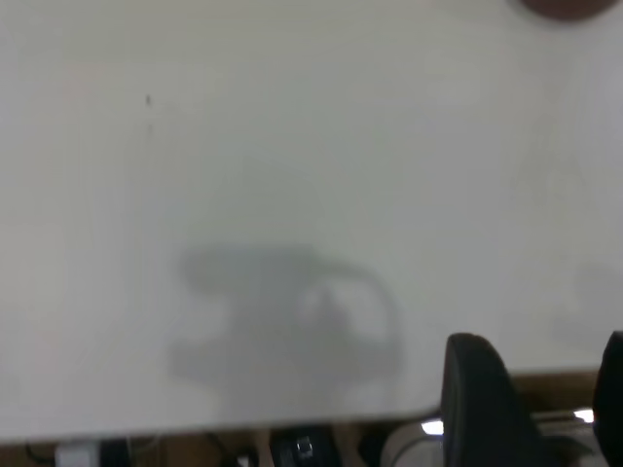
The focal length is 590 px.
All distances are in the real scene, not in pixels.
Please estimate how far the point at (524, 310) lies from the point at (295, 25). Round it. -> 11 inches
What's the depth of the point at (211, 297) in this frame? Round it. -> 17 inches
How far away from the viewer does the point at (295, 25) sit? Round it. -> 18 inches
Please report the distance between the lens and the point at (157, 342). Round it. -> 17 inches
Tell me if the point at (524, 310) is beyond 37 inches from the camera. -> No
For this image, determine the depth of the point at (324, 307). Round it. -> 17 inches
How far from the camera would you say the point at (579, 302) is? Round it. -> 17 inches
